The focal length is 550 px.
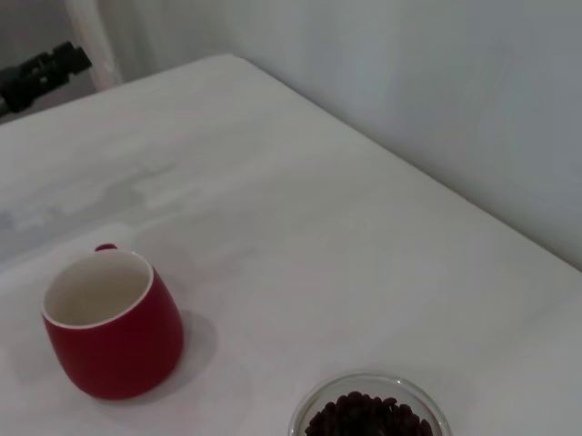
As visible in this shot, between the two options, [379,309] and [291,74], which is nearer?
[379,309]

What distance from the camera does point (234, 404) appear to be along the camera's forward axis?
1.320ft

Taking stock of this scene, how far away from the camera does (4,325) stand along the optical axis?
1.594ft

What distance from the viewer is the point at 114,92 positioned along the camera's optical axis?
2.705ft

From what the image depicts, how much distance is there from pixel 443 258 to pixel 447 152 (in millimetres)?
128

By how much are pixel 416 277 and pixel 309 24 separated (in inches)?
14.44

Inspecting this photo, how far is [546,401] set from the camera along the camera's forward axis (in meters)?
0.379

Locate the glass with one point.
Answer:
(371, 414)

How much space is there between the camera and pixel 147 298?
38.3cm

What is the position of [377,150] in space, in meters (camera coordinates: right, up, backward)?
(0.093, 0.080, -0.635)

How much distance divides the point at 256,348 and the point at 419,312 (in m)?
0.134

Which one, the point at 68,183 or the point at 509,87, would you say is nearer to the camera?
the point at 509,87

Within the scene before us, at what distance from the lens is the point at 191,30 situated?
103.0cm

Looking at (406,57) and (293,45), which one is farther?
(293,45)

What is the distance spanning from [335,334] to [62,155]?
0.450 m

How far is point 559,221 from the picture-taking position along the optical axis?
18.91 inches

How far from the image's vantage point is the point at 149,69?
1375 mm

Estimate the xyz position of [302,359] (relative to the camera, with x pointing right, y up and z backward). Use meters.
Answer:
(0.004, -0.108, -0.425)
